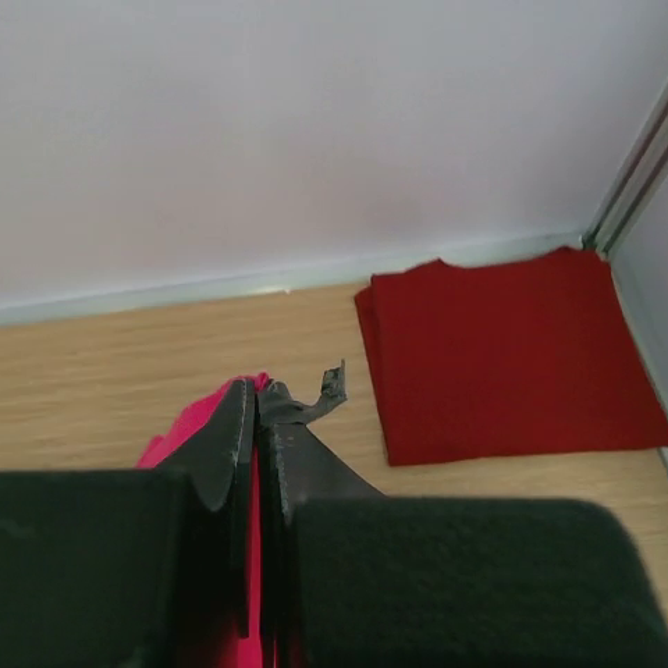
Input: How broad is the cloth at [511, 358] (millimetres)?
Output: Best guess: 262 mm.
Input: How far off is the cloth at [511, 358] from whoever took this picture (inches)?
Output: Close to 21.6 in.
